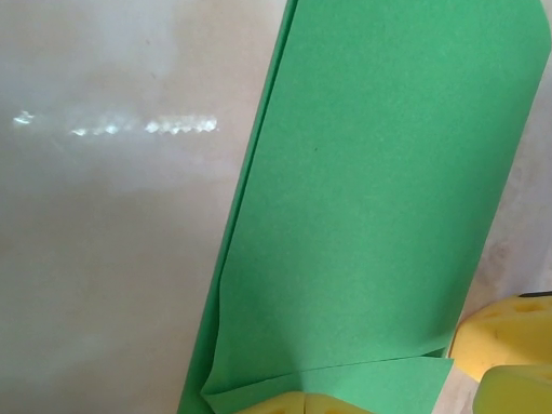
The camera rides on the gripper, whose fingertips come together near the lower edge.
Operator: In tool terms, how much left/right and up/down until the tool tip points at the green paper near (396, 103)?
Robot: Move 0.019 metres to the right and 0.062 metres up.
